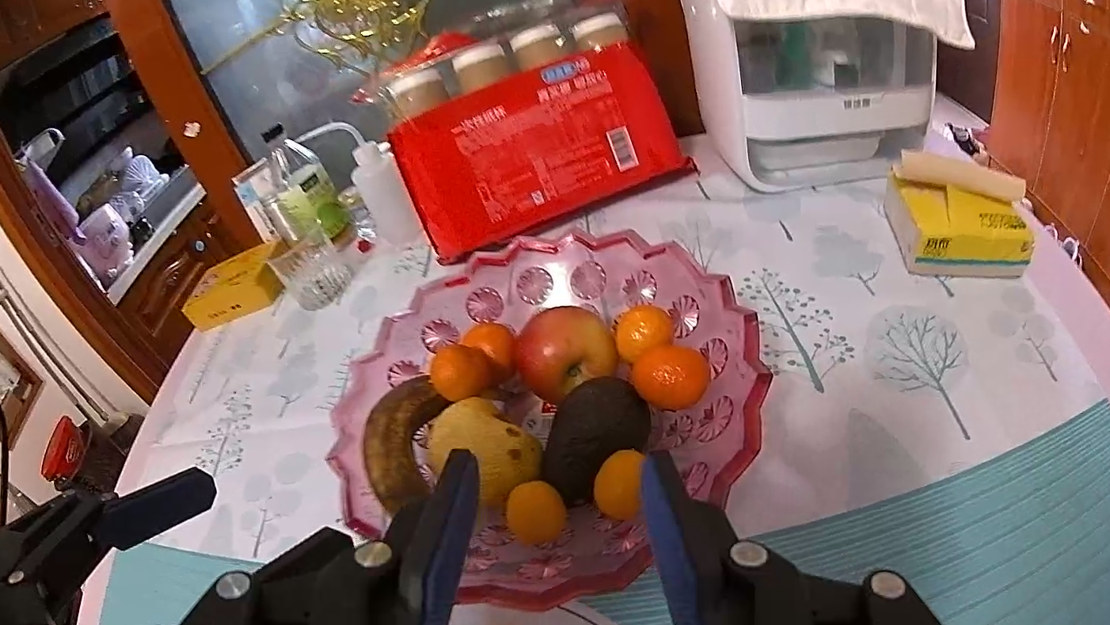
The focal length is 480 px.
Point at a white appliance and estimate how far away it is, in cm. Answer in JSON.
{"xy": [814, 66], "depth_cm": 34.9}
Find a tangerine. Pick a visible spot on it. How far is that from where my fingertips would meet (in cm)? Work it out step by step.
Where the fingertips would meet: at (562, 468), depth ≈ 12.9 cm
Tangerine: at (673, 375), depth ≈ 26.4 cm
Ahead = object depth - fingertip depth = 26.4 - 12.9 = 13.5 cm
Right of the fingertips ≈ 6.3 cm
Down from the fingertips ≈ -1.4 cm
Distance = sqrt(ahead^2 + right^2 + down^2) = sqrt(13.5^2 + 6.3^2 + (-1.4)^2) = 15.0 cm
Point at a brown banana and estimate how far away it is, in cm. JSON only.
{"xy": [413, 403], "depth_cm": 30.0}
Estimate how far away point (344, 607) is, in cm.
6.4
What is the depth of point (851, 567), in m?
0.213
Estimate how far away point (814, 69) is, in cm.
35.1
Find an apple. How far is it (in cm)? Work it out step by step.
Pixel: (563, 345)
Edges: (519, 373), (606, 327)
Apparent span = sqrt((606 - 519)^2 + (373 - 327)^2) = 98 px
Real span ≈ 6.5 cm
Distance from the camera = focal length * real span / apparent span = 480 * 6.5 / 98 = 31.8 cm
